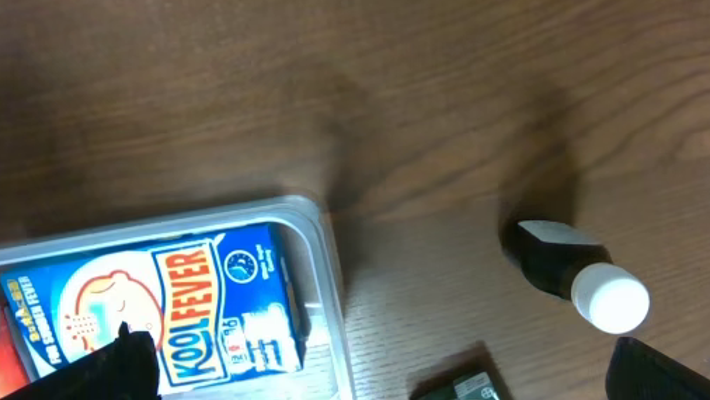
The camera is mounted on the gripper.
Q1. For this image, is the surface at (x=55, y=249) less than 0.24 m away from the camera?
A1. No

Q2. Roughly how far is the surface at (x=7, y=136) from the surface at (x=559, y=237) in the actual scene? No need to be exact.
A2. Roughly 36 cm.

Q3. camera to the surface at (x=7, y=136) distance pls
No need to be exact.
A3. About 31 cm.

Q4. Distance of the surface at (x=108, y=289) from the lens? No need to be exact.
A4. 29 cm.

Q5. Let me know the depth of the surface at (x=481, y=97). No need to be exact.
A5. Roughly 30 cm.

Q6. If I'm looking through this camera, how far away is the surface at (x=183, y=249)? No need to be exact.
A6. I'd say 29 cm.

